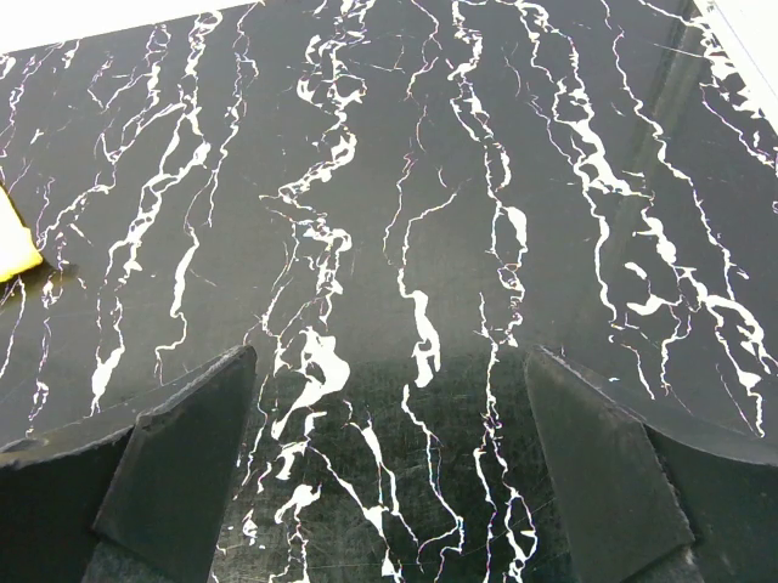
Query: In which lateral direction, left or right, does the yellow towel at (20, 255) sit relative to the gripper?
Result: To reach the yellow towel at (20, 255), the hand has to go left.
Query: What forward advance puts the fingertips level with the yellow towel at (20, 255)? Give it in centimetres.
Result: For the fingertips to be even with the yellow towel at (20, 255), the arm must advance 13.8 centimeters.
